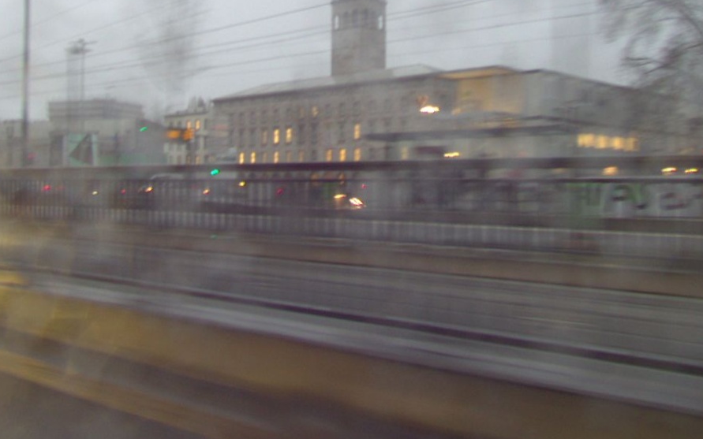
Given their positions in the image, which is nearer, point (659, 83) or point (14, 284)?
point (14, 284)

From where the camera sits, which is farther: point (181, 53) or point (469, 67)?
point (469, 67)

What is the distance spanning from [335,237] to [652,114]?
5347 centimetres

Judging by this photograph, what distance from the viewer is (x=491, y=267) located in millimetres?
10357

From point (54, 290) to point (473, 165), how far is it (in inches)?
636

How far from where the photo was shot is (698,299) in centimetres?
883

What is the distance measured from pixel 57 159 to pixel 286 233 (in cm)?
3824

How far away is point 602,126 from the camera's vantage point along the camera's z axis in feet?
182

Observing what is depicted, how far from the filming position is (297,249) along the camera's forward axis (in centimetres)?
1230

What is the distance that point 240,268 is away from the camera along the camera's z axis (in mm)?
13079

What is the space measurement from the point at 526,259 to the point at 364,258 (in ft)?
7.92

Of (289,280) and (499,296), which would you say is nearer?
(499,296)

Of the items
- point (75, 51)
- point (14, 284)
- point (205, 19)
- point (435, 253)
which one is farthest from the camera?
point (75, 51)

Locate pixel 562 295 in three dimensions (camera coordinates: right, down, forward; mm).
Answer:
(2456, 861, 9681)

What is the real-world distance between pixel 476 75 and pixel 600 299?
4337 cm

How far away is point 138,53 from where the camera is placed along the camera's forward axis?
624 inches

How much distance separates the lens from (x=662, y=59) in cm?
5788

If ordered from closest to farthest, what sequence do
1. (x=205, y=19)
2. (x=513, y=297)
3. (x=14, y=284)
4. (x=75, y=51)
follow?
(x=513, y=297), (x=205, y=19), (x=14, y=284), (x=75, y=51)

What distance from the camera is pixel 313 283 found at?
12.1 meters

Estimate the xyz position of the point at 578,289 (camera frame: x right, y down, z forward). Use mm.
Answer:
(2610, 778, 9568)

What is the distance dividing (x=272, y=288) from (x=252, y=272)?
1.70 feet

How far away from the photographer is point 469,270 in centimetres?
1040

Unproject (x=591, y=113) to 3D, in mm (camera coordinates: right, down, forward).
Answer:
(15831, -6942, 54017)
